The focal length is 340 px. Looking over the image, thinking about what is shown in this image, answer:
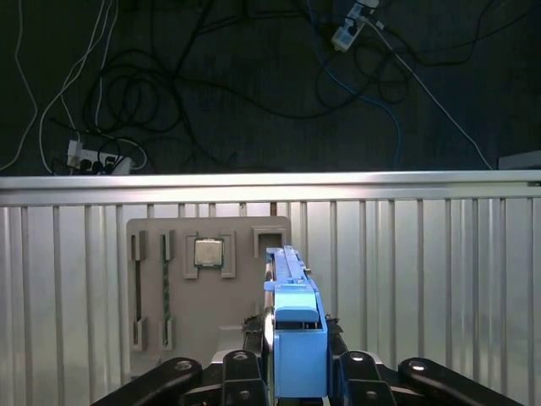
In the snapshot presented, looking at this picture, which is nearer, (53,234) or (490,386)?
(53,234)

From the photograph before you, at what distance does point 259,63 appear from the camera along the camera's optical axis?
1.244 metres

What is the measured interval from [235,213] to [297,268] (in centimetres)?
25.7

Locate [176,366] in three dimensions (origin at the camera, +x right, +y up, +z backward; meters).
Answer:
(-0.029, -0.049, -0.102)

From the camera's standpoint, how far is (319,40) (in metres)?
1.257

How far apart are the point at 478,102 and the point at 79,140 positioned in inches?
60.43

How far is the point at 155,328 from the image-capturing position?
421 millimetres

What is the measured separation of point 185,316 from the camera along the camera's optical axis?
426 millimetres

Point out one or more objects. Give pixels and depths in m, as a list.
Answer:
- grey fixture plate [210,312]: 0.427 m
- square processor chip [207,252]: 0.414 m
- disk [292,339]: 0.127 m
- desk [423,279]: 0.452 m

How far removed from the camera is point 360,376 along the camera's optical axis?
0.099 meters

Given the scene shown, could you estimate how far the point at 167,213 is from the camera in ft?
1.409

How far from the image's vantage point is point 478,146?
131.1 centimetres

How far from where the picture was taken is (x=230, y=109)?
1241 millimetres

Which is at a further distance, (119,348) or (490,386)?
(490,386)

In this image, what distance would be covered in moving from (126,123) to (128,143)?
0.072 meters

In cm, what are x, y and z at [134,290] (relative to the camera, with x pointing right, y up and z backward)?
(-16.6, -10.2, -40.9)

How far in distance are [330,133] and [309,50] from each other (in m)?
0.322

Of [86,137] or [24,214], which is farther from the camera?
[86,137]
